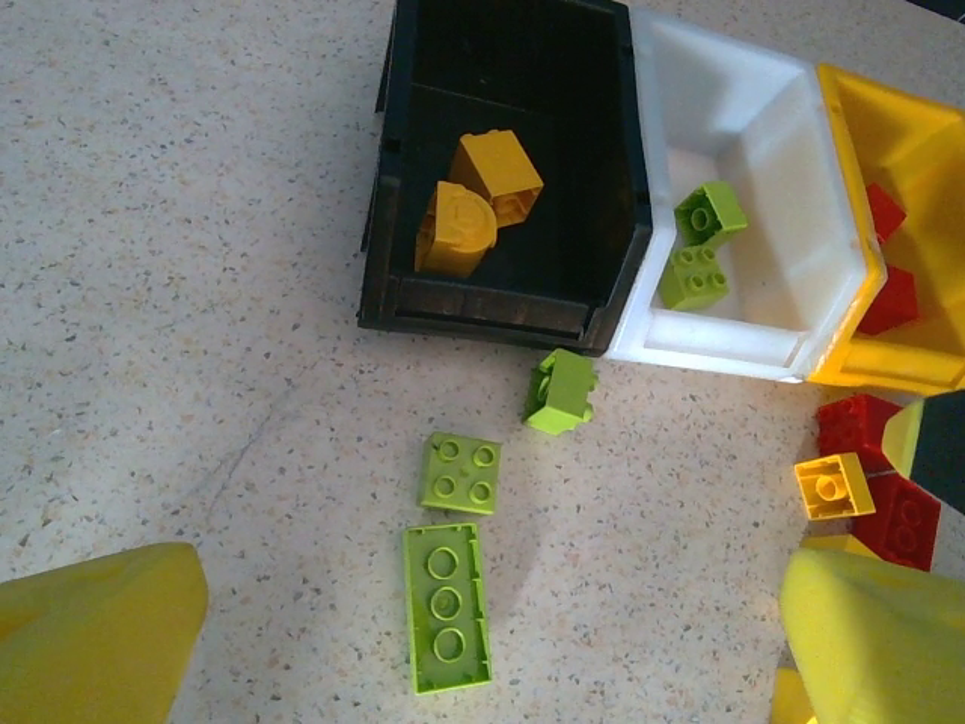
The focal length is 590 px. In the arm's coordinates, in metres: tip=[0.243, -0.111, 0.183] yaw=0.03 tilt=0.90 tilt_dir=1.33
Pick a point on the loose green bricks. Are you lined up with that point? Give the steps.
Loose green bricks: at (448, 605)
Spot straight below the gripper: (358, 589)
Error right in the image ≈ 0.037 m
Error up in the image ≈ -0.006 m
Image right, in the arm's axes = (cos(yaw), sin(yaw)) = (cos(0.03), sin(0.03)) = (1.000, 0.030)
Image up, in the arm's axes = (-sin(yaw), cos(yaw)) = (-0.030, 1.000)
Move = error right × image right + error up × image up = 0.037 × (1.000, 0.030) + (-0.006) × (-0.030, 1.000) = (0.037, -0.005) m
Target = tip + move = (0.243, -0.111) + (0.037, -0.005) = (0.280, -0.116) m
Length of the move = √(0.037² + (-0.005)²) = 0.037 m
Lined up (within 0.02 m)? 0.037 ≥ 0.02, so no
